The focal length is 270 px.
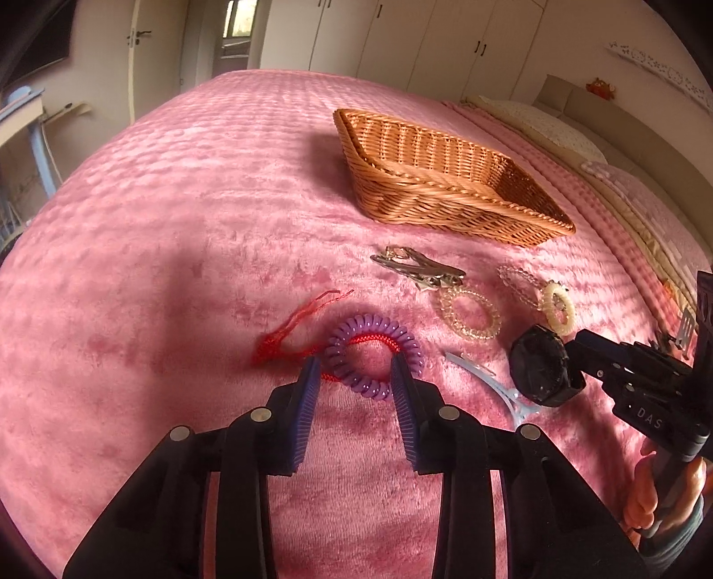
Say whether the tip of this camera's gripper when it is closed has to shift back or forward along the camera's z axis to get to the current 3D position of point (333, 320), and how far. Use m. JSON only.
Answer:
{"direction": "forward", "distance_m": 0.030}

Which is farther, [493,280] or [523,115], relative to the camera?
[523,115]

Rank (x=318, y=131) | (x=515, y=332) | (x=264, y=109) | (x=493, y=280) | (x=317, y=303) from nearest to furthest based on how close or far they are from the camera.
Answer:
1. (x=317, y=303)
2. (x=515, y=332)
3. (x=493, y=280)
4. (x=318, y=131)
5. (x=264, y=109)

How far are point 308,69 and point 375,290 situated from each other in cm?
206.3

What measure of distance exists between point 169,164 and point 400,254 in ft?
0.903

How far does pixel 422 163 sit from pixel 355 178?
0.172 meters

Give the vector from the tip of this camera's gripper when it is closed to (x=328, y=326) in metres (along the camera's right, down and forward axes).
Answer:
(-0.016, -0.017, 0.026)

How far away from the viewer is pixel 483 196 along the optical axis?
20.3 centimetres

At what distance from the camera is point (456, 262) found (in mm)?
228

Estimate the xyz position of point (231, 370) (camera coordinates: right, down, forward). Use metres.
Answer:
(-0.063, 0.038, 0.125)

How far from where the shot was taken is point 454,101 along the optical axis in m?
1.752

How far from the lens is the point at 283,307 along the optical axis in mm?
158

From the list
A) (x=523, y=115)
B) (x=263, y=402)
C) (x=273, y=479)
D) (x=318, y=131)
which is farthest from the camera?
(x=523, y=115)

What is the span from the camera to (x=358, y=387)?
0.415 feet

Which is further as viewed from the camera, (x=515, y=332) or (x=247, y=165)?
(x=247, y=165)

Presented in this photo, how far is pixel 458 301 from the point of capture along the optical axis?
0.653 ft

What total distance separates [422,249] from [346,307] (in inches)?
3.94

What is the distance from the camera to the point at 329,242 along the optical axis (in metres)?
0.204

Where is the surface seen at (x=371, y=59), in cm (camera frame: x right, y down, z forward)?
(10.9, -169.8, 143.9)

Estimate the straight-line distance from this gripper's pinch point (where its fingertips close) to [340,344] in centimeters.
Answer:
1.6

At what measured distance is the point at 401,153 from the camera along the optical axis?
1.064 feet

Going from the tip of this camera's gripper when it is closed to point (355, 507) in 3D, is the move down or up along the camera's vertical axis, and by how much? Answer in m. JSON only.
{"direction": "down", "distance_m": 0.061}

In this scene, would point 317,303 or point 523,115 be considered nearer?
point 317,303

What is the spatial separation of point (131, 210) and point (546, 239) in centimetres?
44.7

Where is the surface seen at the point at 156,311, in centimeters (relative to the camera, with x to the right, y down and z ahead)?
(-11.9, 1.0, 13.2)

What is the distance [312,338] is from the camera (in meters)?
0.149

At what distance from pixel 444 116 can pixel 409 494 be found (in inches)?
40.52
